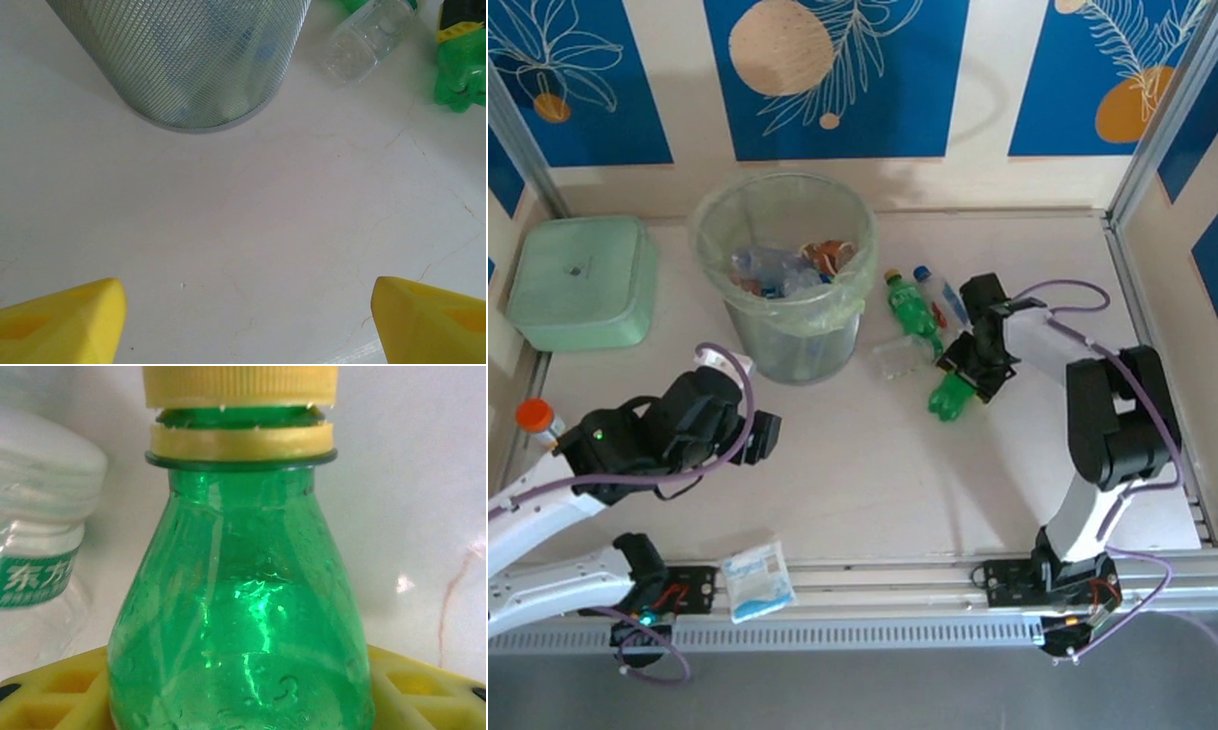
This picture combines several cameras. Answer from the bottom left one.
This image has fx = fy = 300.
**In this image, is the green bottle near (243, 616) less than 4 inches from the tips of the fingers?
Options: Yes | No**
Yes

